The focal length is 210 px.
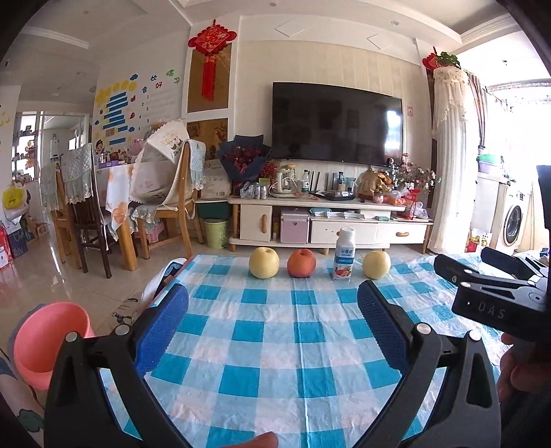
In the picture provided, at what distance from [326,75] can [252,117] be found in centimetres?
80.1

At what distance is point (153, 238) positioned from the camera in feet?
5.682

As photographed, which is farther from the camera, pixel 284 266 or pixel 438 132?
pixel 438 132

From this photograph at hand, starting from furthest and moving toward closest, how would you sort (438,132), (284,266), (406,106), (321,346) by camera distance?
(406,106) > (438,132) > (284,266) > (321,346)

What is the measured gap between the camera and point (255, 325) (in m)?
0.365

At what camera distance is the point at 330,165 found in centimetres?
175.7

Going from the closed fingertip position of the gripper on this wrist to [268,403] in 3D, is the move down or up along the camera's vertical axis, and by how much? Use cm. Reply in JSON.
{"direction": "down", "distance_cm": 20.2}

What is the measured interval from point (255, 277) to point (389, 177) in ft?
5.516

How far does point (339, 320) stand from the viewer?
374 mm

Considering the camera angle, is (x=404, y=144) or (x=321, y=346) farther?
(x=404, y=144)

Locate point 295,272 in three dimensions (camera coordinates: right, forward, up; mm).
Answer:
(58, 527, -122)

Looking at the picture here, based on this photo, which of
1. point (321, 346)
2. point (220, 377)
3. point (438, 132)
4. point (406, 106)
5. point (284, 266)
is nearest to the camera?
point (220, 377)

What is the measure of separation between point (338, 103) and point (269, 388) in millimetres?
1905

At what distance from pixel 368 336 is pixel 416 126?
6.887ft

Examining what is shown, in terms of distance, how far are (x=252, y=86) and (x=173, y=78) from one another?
34.34 inches

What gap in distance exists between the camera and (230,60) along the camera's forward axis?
1.496 meters

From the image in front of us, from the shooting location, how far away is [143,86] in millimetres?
1614

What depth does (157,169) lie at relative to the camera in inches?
52.79

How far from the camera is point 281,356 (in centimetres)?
29.3

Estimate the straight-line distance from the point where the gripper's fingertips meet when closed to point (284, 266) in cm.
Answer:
47.3

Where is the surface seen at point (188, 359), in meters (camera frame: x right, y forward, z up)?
(-0.134, 0.268, -0.216)

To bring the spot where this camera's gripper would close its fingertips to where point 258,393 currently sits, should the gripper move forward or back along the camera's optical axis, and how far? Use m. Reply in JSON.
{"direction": "forward", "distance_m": 0.093}

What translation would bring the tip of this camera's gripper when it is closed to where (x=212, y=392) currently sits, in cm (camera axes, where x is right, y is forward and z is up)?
(-8.3, 8.5, -19.8)

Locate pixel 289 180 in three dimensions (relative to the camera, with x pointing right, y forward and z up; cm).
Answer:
(13.7, 166.6, 35.4)

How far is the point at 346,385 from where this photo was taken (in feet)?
0.749

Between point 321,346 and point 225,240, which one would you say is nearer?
point 321,346

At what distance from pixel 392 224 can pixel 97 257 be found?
102.08 inches
